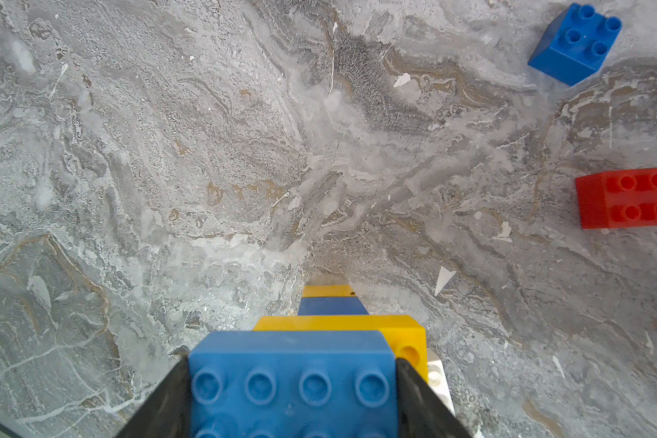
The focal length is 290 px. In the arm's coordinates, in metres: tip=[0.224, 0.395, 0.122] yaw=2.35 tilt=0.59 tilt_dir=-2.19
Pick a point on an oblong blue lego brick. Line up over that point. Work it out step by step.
Oblong blue lego brick: pixel (314, 413)
Going straight down, the gripper lands at: (295, 378)
Gap right in the image: about 0.007 m
Gap up in the image: about -0.004 m
Image right, in the arm's axes = (cos(yaw), sin(yaw)) = (cos(2.35), sin(2.35)) = (-0.703, 0.711)
Image up, in the arm's axes = (-sin(yaw), cos(yaw)) = (-0.711, -0.703)
Move = gap right * image right + gap up * image up = 0.007 * (-0.703, 0.711) + (-0.004) * (-0.711, -0.703) = (-0.002, 0.008) m
Goal = tip + move = (0.224, 0.395) + (-0.002, 0.008) = (0.222, 0.403) m
Length of the move = sqrt((-0.002)^2 + 0.008^2) = 0.008 m
Already lined up (within 0.02 m)? 0.008 < 0.02, so yes
